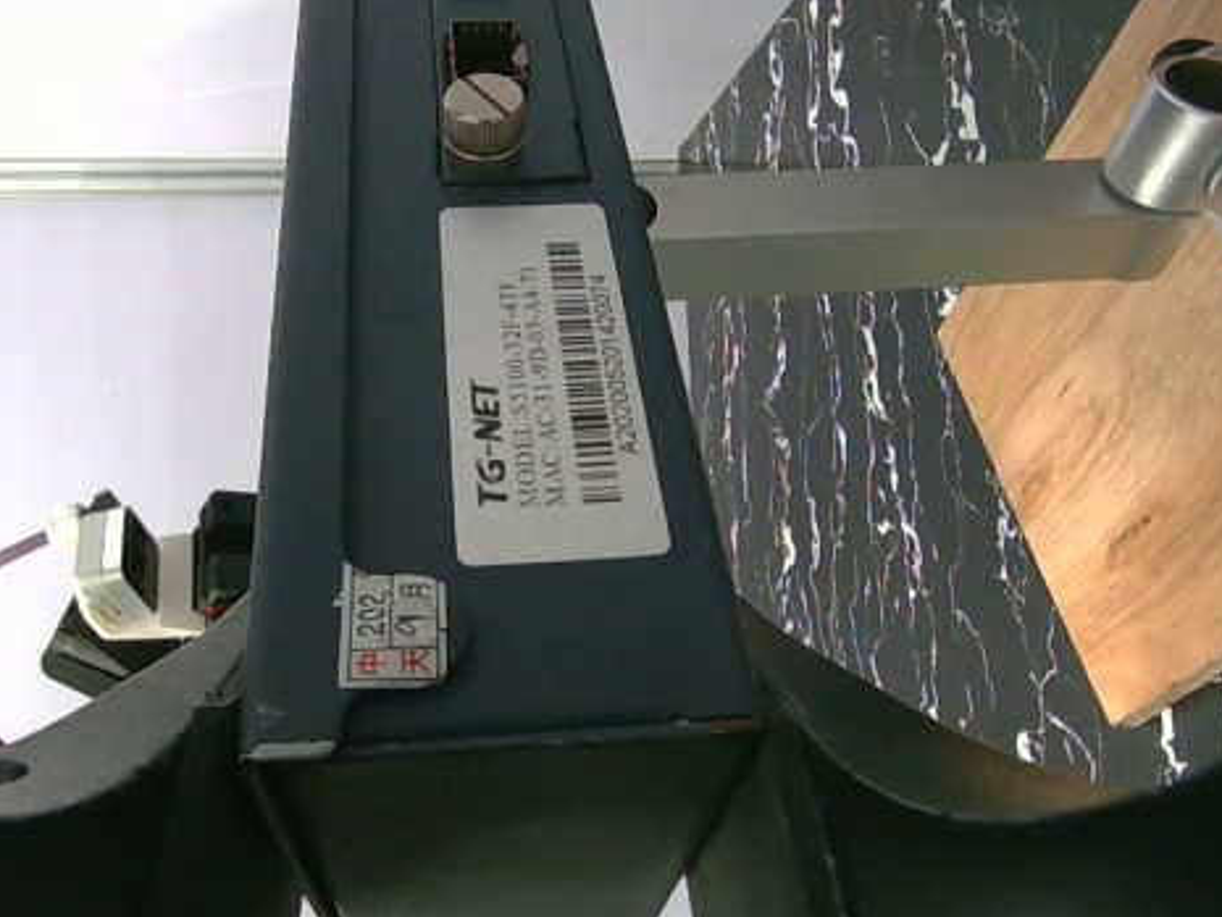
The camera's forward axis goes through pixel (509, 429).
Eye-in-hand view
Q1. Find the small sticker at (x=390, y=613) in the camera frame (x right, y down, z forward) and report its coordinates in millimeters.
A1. (-10, 16, 89)

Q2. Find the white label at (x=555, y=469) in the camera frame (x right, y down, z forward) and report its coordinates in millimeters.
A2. (4, 4, 100)

